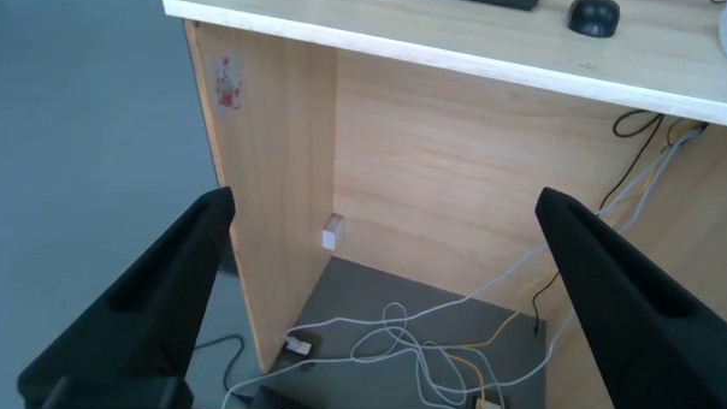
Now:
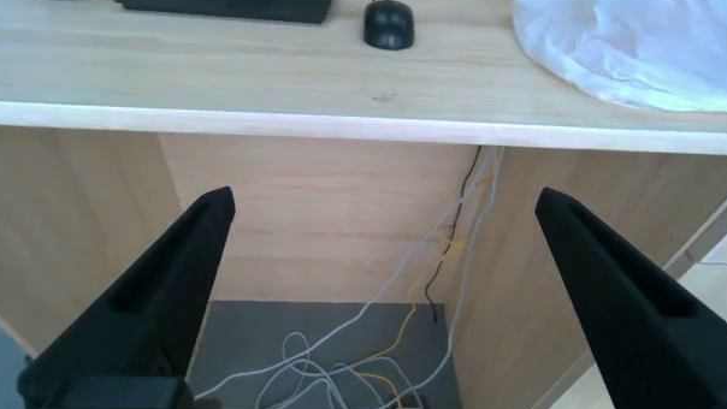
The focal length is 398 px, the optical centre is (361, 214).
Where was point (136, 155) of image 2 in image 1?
[321, 109]
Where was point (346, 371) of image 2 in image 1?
[436, 349]
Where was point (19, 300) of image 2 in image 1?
[239, 189]
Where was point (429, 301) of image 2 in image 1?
[533, 311]
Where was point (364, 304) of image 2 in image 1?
[464, 296]
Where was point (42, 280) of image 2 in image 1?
[252, 181]
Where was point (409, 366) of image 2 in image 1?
[498, 365]
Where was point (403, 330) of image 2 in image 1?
[500, 330]
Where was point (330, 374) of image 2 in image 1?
[422, 348]
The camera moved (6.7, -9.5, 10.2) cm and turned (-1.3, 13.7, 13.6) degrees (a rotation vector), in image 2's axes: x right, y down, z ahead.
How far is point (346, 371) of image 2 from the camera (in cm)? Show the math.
In image 1: (436, 349)
Lens distortion: small
With the camera's turn undone = (436, 349) rotated by (1.3, -13.7, -13.6) degrees = (368, 326)
Parallax in y = 326 - 371 = -45 px
Pixels from centre = 326 - 214 = 112 px
Depth = (focal length · move down - pixels from centre · move ahead) / parallax = (398 · (-9.5) - 112 · 10.2) / (-45) = (-3781 - 1142.4) / (-45) = -4923.4 / (-45) = 109.4 cm
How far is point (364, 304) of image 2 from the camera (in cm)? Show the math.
In image 1: (464, 296)
Lens distortion: small
With the camera's turn undone = (464, 296) rotated by (1.3, -13.7, -13.6) degrees = (382, 269)
Parallax in y = 269 - 304 = -35 px
Pixels from centre = 269 - 214 = 55 px
Depth = (focal length · move down - pixels from centre · move ahead) / parallax = (398 · (-9.5) - 55 · 10.2) / (-35) = (-3781 - 561) / (-35) = -4342 / (-35) = 124.1 cm
